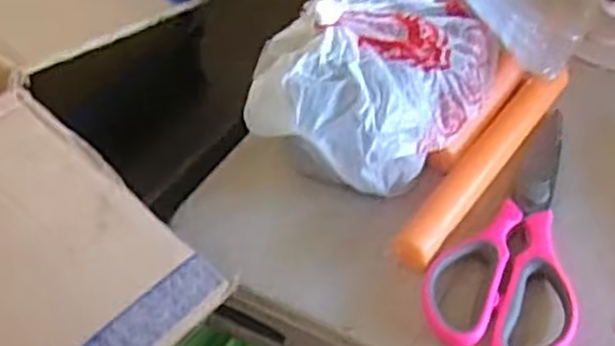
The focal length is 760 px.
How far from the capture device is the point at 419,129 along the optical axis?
428mm

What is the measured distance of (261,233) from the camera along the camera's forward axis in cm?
44.2

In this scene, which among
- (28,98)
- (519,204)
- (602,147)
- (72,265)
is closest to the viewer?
(72,265)

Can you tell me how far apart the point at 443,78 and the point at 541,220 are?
0.103 m

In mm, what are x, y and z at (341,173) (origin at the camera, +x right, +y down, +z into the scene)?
(19, 0, 417)

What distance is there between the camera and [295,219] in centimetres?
44.7

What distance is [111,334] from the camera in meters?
0.336

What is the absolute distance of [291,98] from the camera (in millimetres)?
407

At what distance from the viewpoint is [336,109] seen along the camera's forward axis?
406 mm

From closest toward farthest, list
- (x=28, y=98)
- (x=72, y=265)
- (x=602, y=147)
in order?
(x=72, y=265) → (x=28, y=98) → (x=602, y=147)

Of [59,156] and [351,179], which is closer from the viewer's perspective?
[59,156]

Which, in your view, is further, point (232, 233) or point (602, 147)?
point (602, 147)

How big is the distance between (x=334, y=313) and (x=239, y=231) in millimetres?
79

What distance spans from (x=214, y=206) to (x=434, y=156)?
0.442 feet

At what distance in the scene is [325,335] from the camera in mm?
400

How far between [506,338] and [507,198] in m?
0.095

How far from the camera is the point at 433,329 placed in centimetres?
38.4

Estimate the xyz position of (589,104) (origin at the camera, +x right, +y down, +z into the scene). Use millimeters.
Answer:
(200, -48, 528)

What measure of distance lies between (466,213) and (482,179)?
2.9 cm

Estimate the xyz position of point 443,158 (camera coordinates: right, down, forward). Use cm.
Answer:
(8.2, -0.9, 45.6)

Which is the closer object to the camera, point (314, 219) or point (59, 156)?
point (59, 156)

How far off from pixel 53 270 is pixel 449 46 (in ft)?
0.863

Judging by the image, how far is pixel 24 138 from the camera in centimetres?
38.2
